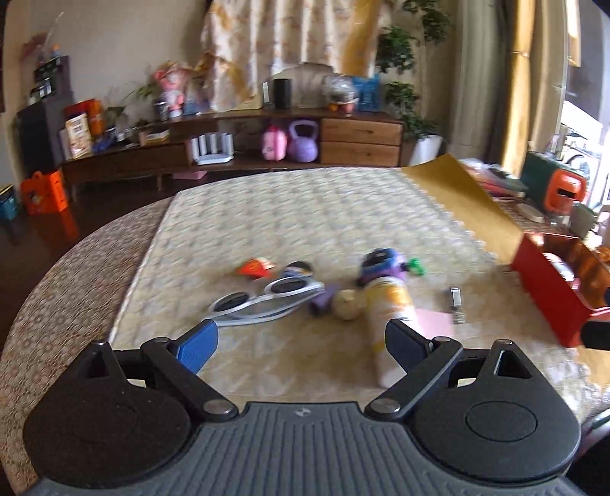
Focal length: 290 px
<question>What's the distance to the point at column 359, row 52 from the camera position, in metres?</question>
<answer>That's 1.465 metres.</answer>
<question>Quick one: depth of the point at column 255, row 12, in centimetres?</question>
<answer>Somewhere near 128.1 centimetres.</answer>
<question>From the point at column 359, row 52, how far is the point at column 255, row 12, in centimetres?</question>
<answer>They're about 71.6 centimetres apart.</answer>
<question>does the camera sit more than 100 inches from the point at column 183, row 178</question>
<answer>No.</answer>
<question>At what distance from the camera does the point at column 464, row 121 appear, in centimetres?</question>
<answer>Around 149.0 centimetres.</answer>
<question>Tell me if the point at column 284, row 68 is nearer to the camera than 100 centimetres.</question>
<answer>No.</answer>
